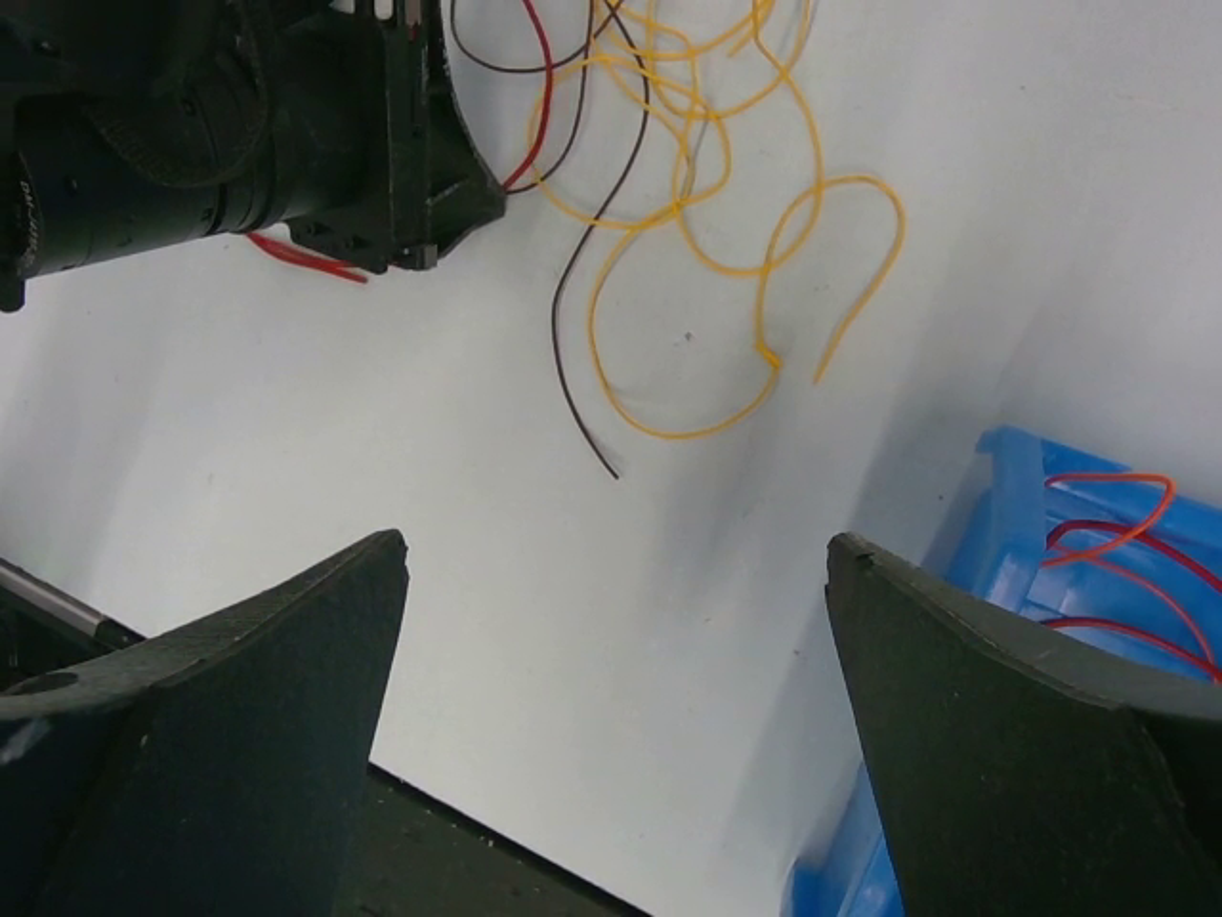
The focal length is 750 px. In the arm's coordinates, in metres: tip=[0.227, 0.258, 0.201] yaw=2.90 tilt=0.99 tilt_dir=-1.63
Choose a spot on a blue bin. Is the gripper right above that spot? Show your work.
Blue bin: pixel (999, 554)
Where the gripper would land: (737, 534)
Error right in the image ≈ 0.085 m
Error up in the image ≈ -0.005 m
Image right, in the arm's axes = (cos(yaw), sin(yaw)) = (cos(2.90), sin(2.90)) = (-0.971, 0.239)
Image up, in the arm's axes = (-sin(yaw), cos(yaw)) = (-0.239, -0.971)
Move = error right * image right + error up * image up = 0.085 * (-0.971, 0.239) + (-0.005) * (-0.239, -0.971) = (-0.081, 0.025) m
New position = tip + move = (0.227, 0.258) + (-0.081, 0.025) = (0.146, 0.283) m
Distance to move = sqrt((-0.081)^2 + 0.025^2) = 0.085 m
Lined up (within 0.02 m)? 0.085 >= 0.02, so no
